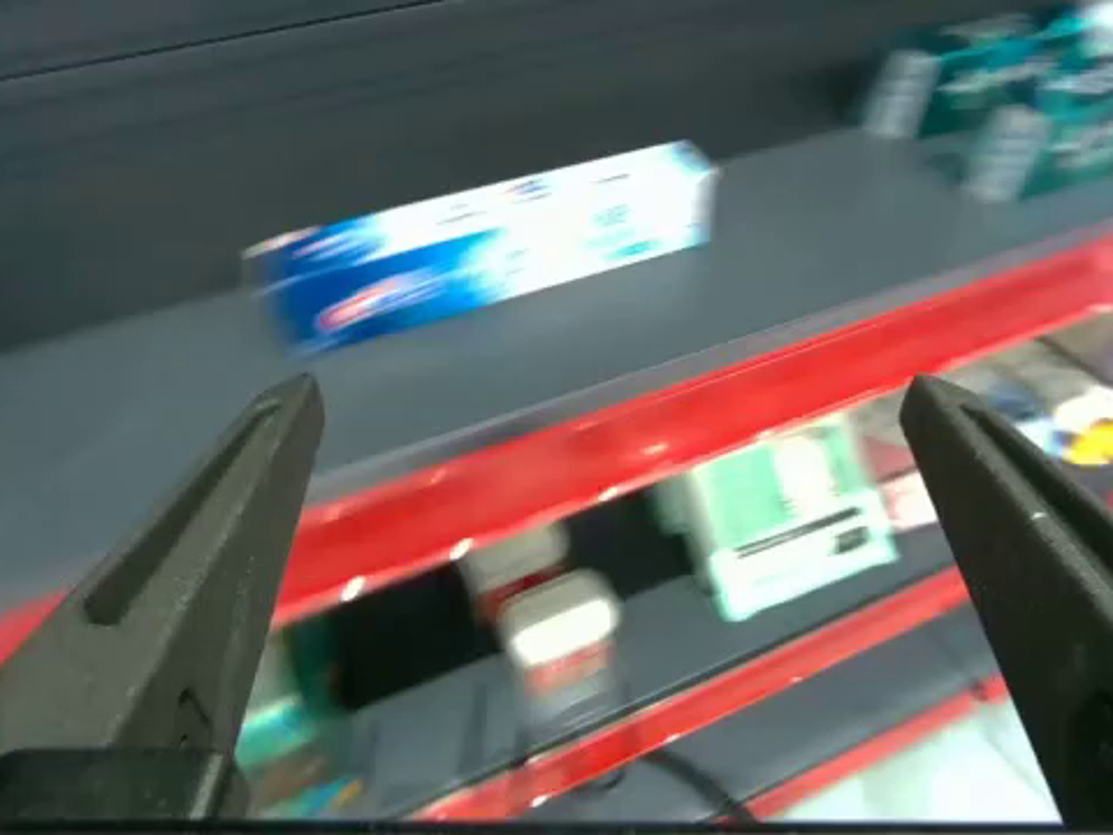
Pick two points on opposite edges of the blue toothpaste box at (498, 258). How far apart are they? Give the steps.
Actual size ≈ 5.1 cm
Opposite edges: (479, 188), (509, 298)
Size in the image = √((509 − 479)² + (298 − 188)²) = 114 px
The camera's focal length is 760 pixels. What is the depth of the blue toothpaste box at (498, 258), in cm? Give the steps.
Distance from the camera = focal length × actual size / size in the image = 760 × 5.1 / 114 = 34.0 cm
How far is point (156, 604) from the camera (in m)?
0.083
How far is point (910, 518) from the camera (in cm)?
75.1
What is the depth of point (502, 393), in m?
0.327
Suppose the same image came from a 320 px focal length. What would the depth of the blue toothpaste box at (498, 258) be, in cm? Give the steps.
Distance from the camera = focal length × actual size / size in the image = 320 × 5.1 / 114 = 14.3 cm
